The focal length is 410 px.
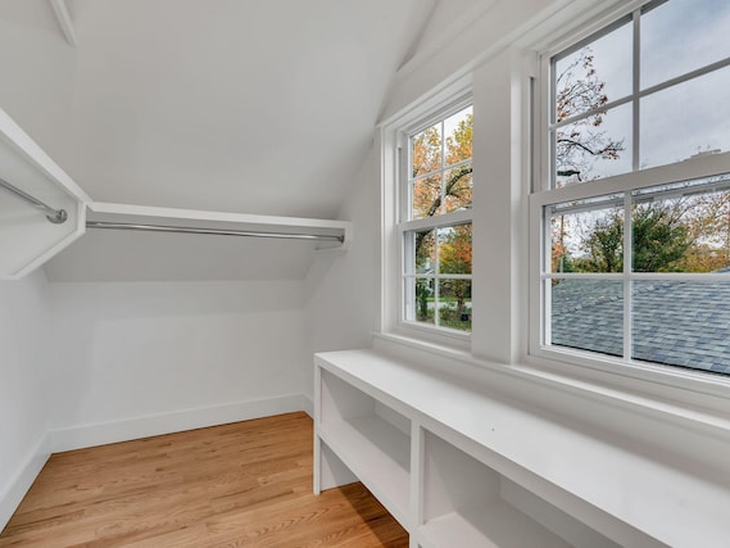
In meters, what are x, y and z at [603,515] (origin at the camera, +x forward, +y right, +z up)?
(0.77, 0.45, -0.46)

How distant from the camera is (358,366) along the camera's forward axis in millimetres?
1890

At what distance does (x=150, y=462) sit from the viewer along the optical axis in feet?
7.96

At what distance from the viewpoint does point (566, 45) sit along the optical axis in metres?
1.39

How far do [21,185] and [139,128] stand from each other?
0.69 m

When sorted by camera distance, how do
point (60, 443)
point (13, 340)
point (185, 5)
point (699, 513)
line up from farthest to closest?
1. point (60, 443)
2. point (13, 340)
3. point (185, 5)
4. point (699, 513)

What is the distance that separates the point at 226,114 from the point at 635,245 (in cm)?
185

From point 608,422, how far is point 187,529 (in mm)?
1746

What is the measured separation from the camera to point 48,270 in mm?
2482

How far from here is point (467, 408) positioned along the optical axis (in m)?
1.31

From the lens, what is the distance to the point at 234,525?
1829 mm

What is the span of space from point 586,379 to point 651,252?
42cm

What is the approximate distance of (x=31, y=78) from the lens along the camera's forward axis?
1.60 m

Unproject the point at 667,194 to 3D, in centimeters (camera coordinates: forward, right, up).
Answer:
(111, 83, 22)

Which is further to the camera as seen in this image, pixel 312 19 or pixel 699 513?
pixel 312 19

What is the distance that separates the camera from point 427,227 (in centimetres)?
203

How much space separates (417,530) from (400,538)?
59 cm

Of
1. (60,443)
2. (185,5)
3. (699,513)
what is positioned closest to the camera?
(699,513)

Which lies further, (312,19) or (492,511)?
(312,19)

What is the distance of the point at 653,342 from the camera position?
45.1 inches

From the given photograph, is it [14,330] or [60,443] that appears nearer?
[14,330]

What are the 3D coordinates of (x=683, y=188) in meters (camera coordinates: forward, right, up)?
(1.07, 0.84, 0.23)

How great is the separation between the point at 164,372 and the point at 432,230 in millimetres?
2143
